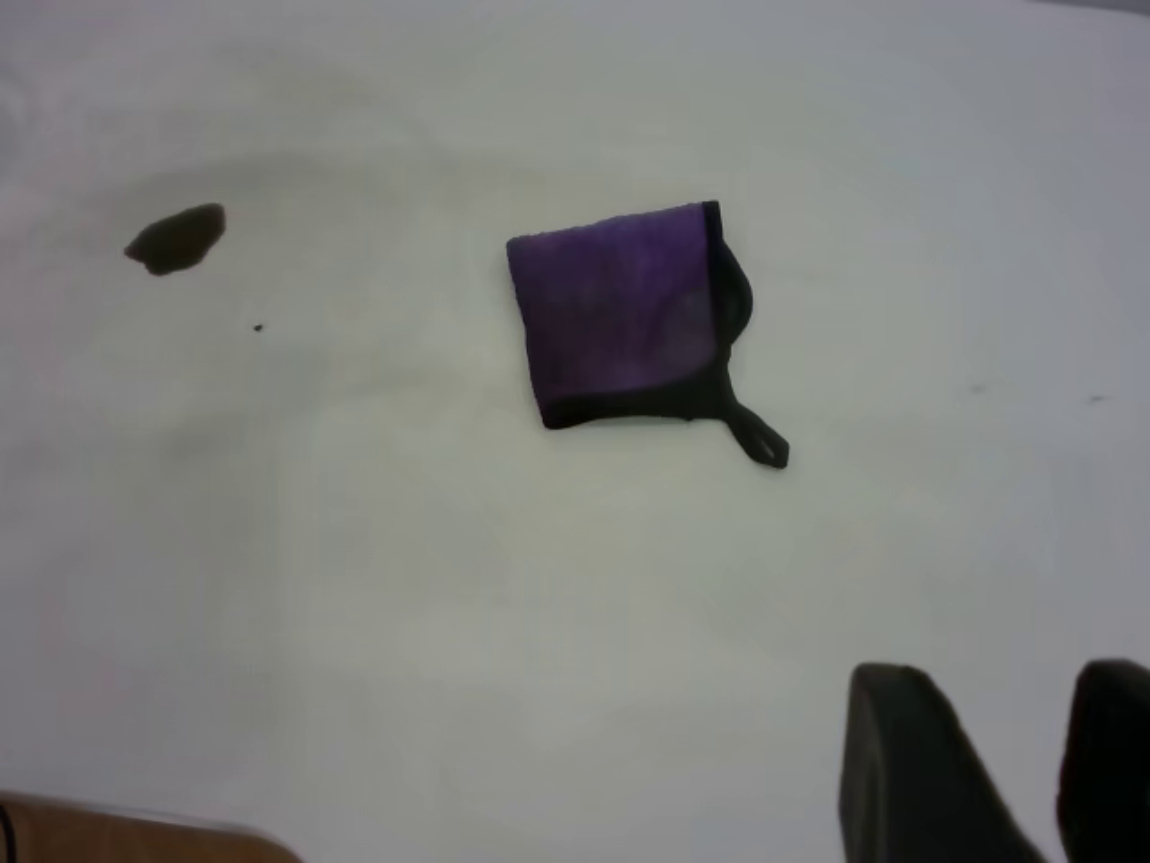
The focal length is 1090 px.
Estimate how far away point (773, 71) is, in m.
0.67
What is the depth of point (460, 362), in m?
0.56
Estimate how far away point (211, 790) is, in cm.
45.8
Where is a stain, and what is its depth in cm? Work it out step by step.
Location: (173, 243)
Opposite edges: (133, 259), (225, 224)
Size in pixels = sqrt((225 - 133)^2 + (259 - 224)^2) = 98 px
Physical size: about 5.2 cm
Depth = focal length * physical size / size in pixels = 1090 * 5.2 / 98 = 57.8 cm
